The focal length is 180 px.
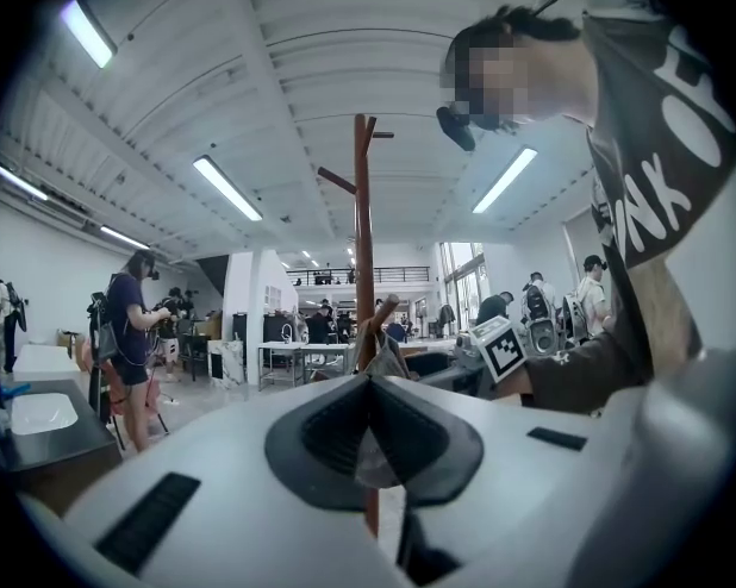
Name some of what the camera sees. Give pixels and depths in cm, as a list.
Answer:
- stand [365,223]: 32.8 cm

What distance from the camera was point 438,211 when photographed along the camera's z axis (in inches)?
109.42

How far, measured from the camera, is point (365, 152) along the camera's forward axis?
0.35 metres

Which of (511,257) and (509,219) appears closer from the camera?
(509,219)

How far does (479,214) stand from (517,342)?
3.46 meters

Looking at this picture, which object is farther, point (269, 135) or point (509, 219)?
point (509, 219)

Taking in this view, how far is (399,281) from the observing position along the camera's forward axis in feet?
16.09

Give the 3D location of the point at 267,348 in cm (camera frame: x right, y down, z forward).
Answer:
(-171.6, 93.8, 277.6)

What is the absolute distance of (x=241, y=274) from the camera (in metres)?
3.69

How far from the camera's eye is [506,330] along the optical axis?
0.23 meters

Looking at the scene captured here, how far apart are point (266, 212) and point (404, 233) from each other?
8.142 ft

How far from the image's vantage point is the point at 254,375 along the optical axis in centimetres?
279.3

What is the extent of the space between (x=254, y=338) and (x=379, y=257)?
3.61 m

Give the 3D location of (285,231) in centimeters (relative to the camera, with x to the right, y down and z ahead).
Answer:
(-161.8, -122.2, 321.1)

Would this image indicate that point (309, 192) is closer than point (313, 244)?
Yes

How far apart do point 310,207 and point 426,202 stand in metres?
1.83

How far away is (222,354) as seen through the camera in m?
2.48

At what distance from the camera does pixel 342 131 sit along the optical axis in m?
1.36
